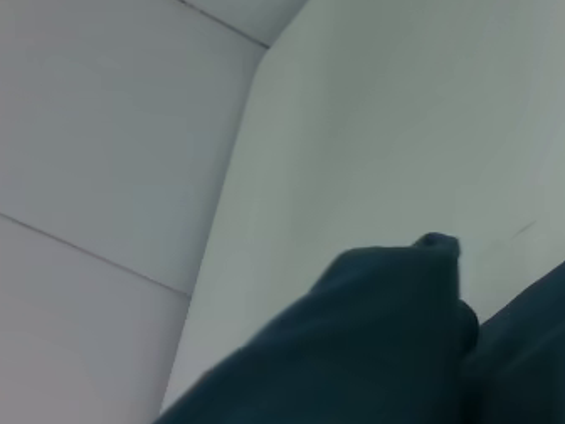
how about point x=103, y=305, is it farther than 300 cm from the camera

no

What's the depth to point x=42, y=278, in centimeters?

Depth: 108.3 cm.

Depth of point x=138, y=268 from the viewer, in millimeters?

Close to 1142 mm.

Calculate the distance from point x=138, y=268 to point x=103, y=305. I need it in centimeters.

Approximately 6.3 cm.

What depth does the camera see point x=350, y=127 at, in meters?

Around 0.900 m.

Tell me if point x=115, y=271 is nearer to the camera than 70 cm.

no

